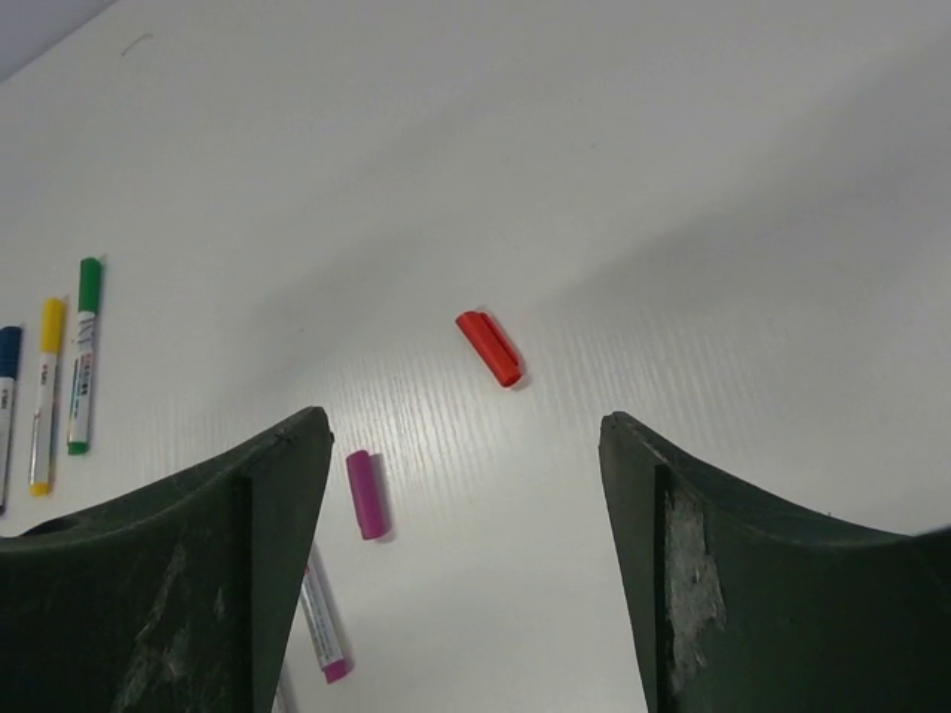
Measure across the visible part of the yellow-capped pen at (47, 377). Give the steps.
Real size ≈ 14.1 cm
Edge pixels: (38, 495), (54, 298)
Size in the image = √((54 - 38)² + (495 - 298)²) = 198 px
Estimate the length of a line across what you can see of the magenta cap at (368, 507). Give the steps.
Real size ≈ 4.3 cm
Edge pixels: (355, 451), (376, 538)
Size in the image = √((376 - 355)² + (538 - 451)²) = 89 px
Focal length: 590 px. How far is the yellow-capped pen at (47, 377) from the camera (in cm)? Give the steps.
Depth = focal length · real size / size in the image = 590 · 14.1 / 198 = 42.0 cm
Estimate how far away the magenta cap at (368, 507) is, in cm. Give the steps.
Depth = focal length · real size / size in the image = 590 · 4.3 / 89 = 28.5 cm
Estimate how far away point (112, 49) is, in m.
0.490
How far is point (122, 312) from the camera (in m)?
0.399
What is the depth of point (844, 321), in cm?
22.8
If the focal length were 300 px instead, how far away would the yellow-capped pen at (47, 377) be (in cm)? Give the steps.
Depth = focal length · real size / size in the image = 300 · 14.1 / 198 = 21.4 cm
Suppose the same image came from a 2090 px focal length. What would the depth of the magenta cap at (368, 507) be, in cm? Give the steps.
Depth = focal length · real size / size in the image = 2090 · 4.3 / 89 = 101.0 cm
